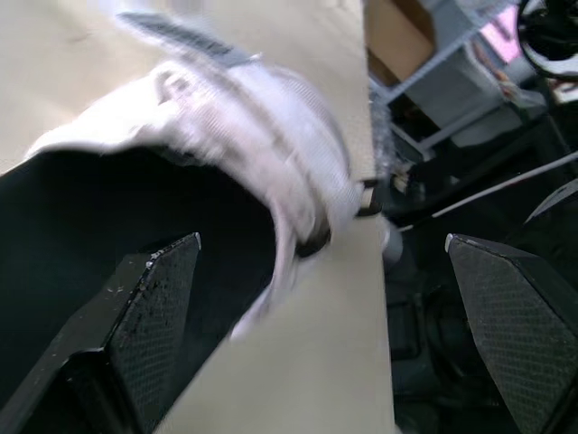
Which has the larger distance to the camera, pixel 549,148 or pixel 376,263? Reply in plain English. Pixel 549,148.
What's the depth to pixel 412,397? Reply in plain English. Maybe 13.8 in.
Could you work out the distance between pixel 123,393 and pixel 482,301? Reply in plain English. That's roughly 3.2 in.
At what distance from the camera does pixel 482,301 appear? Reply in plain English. That's 3.4 in.
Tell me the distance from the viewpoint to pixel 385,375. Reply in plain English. Looks like 7.3 in.
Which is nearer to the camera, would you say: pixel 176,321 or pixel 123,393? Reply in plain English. It looks like pixel 123,393 is nearer.
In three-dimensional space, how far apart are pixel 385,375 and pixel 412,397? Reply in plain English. Somewhere around 8.1 in.
